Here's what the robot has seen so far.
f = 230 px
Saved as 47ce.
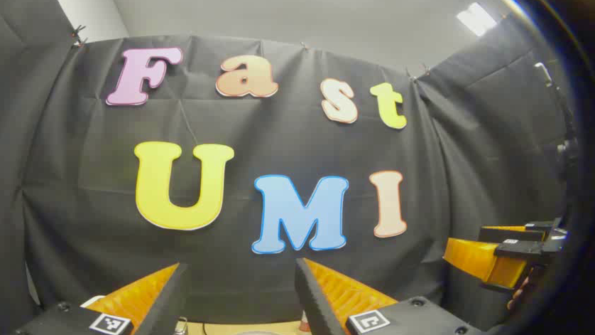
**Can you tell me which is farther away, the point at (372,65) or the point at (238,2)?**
the point at (238,2)

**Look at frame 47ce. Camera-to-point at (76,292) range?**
39.3 cm

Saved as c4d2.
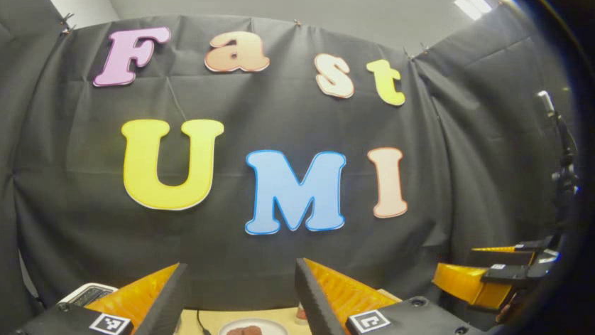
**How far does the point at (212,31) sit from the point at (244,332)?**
134.6 cm

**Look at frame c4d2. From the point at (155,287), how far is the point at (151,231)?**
61.9 cm

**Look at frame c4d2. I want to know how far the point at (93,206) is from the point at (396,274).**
125.1 cm

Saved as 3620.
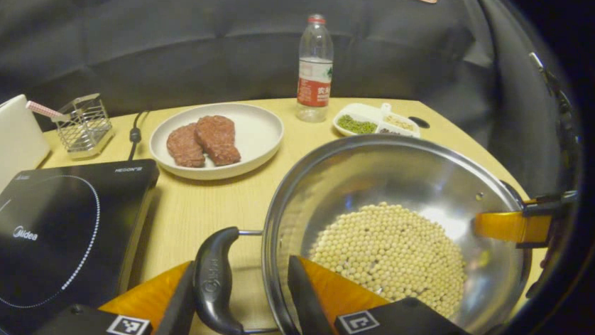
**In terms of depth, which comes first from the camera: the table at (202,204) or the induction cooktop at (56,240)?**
the induction cooktop

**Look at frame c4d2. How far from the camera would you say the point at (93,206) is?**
49.2 cm

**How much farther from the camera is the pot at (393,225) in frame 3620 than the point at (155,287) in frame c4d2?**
13.5 cm

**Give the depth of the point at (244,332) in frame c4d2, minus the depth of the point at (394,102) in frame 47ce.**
-68.5 cm

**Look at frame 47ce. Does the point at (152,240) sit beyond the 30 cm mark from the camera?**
yes

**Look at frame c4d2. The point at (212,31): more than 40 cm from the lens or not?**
yes

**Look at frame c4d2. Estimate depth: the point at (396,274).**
86.8 cm

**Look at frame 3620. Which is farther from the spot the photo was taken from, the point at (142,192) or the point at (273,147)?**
the point at (273,147)

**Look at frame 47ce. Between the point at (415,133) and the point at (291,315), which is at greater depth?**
the point at (415,133)

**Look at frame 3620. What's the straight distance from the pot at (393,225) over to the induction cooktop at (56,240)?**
33.6 cm

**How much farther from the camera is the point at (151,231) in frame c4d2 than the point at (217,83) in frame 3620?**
11.6 cm

